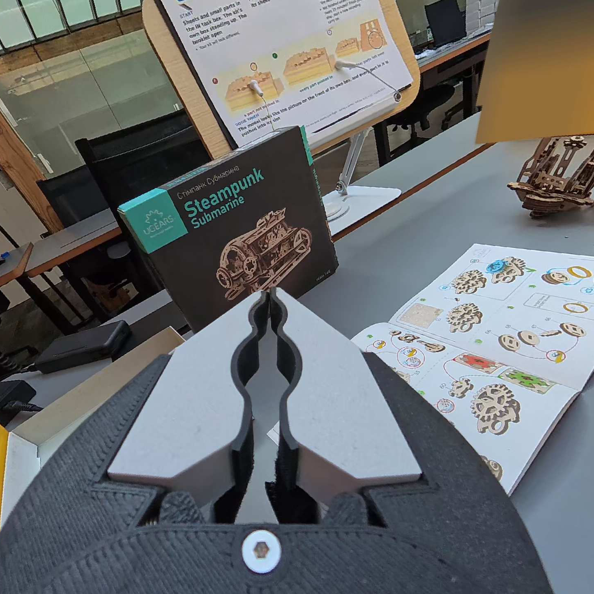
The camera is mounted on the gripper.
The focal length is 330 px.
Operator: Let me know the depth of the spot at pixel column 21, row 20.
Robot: The depth is 3062 millimeters.
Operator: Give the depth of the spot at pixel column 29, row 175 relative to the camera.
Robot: 2071 millimeters.
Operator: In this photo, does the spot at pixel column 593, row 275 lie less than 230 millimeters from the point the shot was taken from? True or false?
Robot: False.
